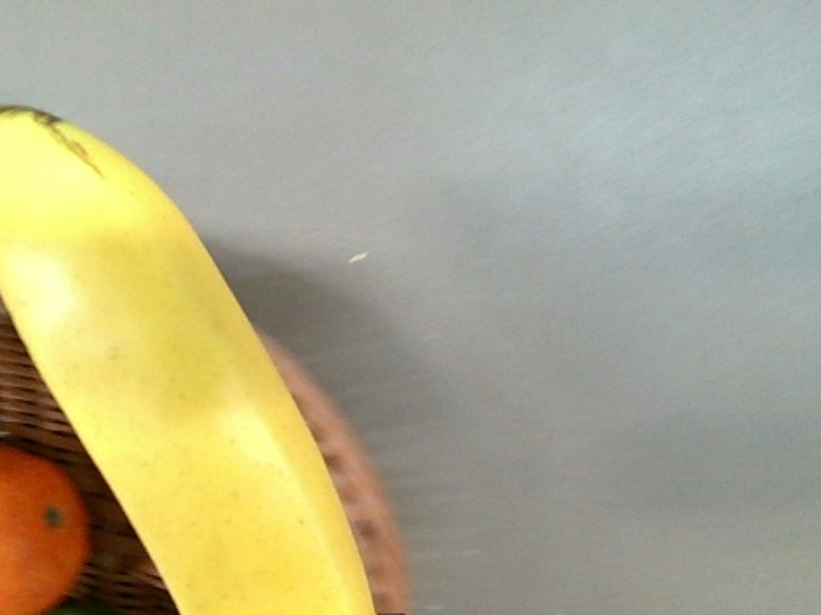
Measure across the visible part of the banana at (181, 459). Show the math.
Physical size ≈ 3.5 cm
Edge pixels: (109, 486), (301, 417)
Size in pixels = √((301 - 109)² + (486 - 417)²) = 204 px
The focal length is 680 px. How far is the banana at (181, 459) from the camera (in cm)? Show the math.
Distance from the camera = focal length · physical size / size in pixels = 680 · 3.5 / 204 = 11.7 cm
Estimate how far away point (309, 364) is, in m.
0.273
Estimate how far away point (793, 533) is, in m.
0.275
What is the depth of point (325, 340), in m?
0.270
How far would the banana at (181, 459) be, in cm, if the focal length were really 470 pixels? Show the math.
Distance from the camera = focal length · physical size / size in pixels = 470 · 3.5 / 204 = 8.1 cm
